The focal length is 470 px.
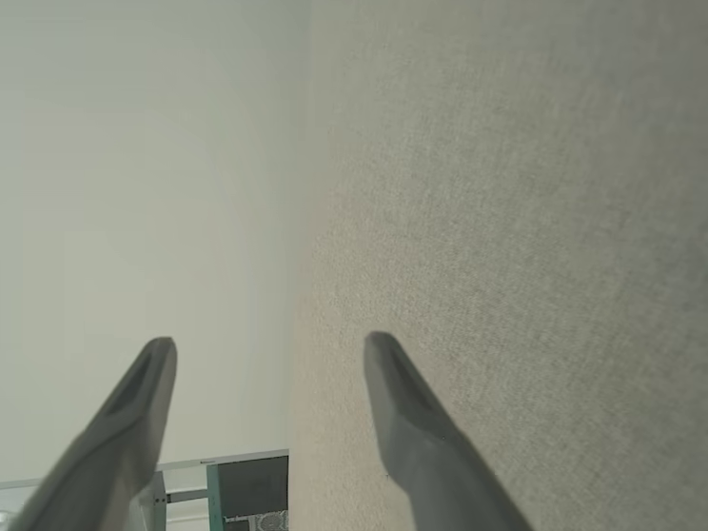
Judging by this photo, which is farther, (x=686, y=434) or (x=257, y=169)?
(x=257, y=169)

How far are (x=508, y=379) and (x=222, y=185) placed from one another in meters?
0.62

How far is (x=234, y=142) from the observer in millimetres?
688

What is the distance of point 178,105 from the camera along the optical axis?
2.098 feet

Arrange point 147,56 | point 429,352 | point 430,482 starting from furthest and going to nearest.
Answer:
point 147,56 > point 429,352 > point 430,482

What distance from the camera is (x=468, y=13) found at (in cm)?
17.8

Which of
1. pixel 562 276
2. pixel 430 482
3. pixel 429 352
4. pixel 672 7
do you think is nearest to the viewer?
pixel 430 482

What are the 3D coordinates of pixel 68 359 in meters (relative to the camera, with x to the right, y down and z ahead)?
(-0.489, 0.163, 0.734)

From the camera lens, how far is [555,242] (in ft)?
0.50

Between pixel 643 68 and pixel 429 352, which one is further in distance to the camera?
pixel 429 352

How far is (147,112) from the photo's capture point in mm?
628

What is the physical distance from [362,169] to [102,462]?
8.90 inches

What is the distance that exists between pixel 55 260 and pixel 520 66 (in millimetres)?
721

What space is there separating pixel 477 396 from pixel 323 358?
0.623 feet

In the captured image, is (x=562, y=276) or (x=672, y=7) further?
(x=562, y=276)

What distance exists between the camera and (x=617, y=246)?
13.5cm

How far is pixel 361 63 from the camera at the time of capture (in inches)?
10.71

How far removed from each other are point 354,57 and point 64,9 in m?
0.50

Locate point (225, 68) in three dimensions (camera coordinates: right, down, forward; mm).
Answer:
(-181, -280, 643)

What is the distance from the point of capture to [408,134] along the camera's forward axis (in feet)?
0.73

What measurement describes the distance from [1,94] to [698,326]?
73.6cm

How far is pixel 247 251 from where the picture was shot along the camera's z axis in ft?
2.53

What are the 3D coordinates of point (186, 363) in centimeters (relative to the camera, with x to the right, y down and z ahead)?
(-30.3, 17.9, 81.6)
